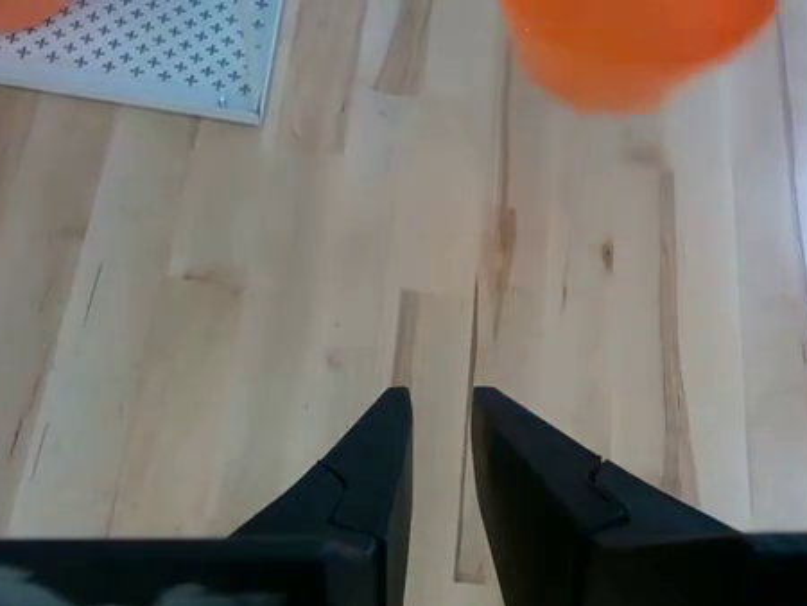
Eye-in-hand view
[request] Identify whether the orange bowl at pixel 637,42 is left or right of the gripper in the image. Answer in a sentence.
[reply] Compared with the jaws, the orange bowl at pixel 637,42 is off to the right.
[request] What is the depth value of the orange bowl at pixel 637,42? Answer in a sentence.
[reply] Looking through the camera, the orange bowl at pixel 637,42 is about 27.0 cm away.
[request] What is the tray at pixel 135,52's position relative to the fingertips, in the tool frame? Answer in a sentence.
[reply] The gripper-frame move from the fingertips to the tray at pixel 135,52 is 16.9 cm to the left, 8.4 cm up and 28.6 cm forward.
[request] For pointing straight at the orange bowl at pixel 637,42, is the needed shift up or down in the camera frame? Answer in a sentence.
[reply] To be aimed dead at the orange bowl at pixel 637,42, I should move in my camera view up.
